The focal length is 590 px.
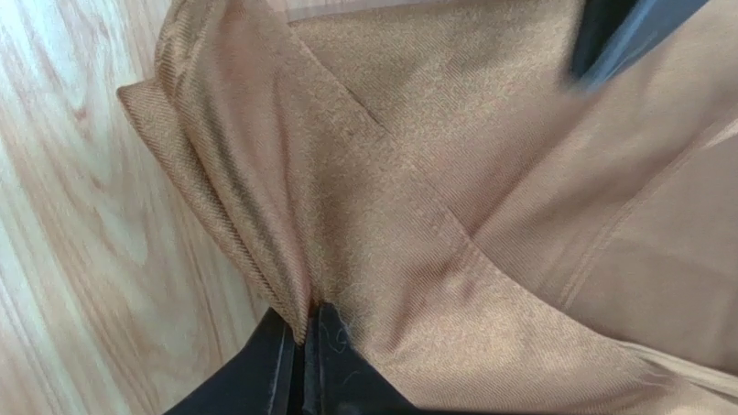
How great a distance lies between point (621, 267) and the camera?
0.209 meters

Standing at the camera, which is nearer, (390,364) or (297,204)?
(297,204)

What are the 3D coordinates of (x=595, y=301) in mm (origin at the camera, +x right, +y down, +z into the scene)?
(75, 32, 205)

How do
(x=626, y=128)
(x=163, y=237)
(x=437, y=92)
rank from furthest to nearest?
1. (x=626, y=128)
2. (x=437, y=92)
3. (x=163, y=237)

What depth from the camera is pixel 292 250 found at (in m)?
0.129

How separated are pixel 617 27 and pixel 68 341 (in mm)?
121

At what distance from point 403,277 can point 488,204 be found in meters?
0.035

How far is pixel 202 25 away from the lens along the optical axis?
0.411ft

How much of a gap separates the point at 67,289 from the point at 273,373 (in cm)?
6.0

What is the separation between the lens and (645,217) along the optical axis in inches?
8.35

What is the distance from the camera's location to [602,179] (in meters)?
0.197

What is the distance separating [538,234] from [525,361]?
0.131 feet

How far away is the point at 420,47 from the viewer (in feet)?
0.503

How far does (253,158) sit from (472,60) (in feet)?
0.218

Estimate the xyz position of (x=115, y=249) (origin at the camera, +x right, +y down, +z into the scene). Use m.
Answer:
(-0.057, 0.009, 0.128)

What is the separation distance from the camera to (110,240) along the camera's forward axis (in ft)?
0.415

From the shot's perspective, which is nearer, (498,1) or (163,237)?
(163,237)

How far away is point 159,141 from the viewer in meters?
0.120

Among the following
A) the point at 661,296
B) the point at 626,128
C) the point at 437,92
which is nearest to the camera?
the point at 437,92

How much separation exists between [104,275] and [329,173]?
0.057 meters

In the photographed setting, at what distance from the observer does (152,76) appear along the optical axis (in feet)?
0.411

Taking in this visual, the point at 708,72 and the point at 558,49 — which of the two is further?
the point at 708,72

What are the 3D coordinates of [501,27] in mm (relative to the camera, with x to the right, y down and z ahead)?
(34, -47, 163)
